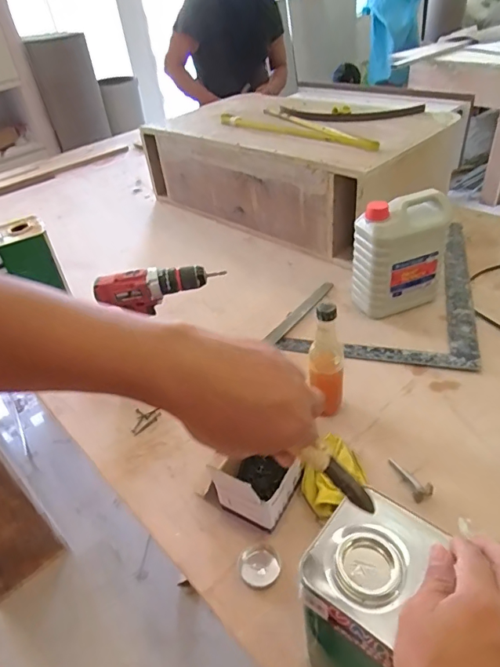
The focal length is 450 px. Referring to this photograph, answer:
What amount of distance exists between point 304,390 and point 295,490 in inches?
15.65

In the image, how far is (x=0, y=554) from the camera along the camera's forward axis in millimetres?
1210

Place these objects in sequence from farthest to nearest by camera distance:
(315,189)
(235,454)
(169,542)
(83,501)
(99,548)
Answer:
1. (83,501)
2. (99,548)
3. (315,189)
4. (169,542)
5. (235,454)

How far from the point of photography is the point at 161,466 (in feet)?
2.37

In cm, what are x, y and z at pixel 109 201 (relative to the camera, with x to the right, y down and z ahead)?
(-49.4, -46.3, 157.8)

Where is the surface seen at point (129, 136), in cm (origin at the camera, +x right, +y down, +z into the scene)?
(-56.9, -92.9, 212.8)

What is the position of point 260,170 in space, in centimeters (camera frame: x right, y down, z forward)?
(2.8, -42.3, 117.0)

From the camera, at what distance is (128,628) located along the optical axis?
1241mm

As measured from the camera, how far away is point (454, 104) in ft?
4.58

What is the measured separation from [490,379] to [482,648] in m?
0.61

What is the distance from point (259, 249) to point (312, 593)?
974 millimetres

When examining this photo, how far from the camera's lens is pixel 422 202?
877 mm

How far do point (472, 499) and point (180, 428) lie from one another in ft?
1.51

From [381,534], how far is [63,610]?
1.26 metres

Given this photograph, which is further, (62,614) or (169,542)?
(62,614)

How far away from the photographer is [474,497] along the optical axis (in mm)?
627

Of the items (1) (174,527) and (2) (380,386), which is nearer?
(1) (174,527)

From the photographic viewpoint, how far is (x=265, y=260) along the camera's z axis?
1172 mm

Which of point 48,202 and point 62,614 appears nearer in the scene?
point 62,614

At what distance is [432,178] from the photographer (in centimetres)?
117.5

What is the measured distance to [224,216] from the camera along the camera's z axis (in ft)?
4.45

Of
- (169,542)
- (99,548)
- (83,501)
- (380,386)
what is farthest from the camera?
(83,501)

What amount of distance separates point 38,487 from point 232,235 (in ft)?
3.83
